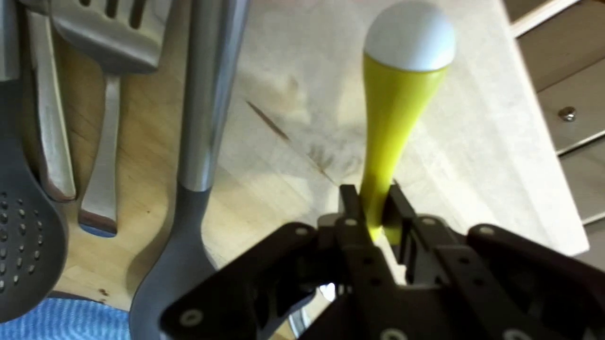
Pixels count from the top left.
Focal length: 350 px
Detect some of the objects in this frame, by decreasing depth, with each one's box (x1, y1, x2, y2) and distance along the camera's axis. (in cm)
metal utensil: [0, 0, 68, 323]; 23.9 cm
metal utensil: [21, 0, 77, 202]; 20.4 cm
metal utensil: [51, 0, 172, 237]; 13.9 cm
metal utensil: [130, 0, 249, 340]; 13.6 cm

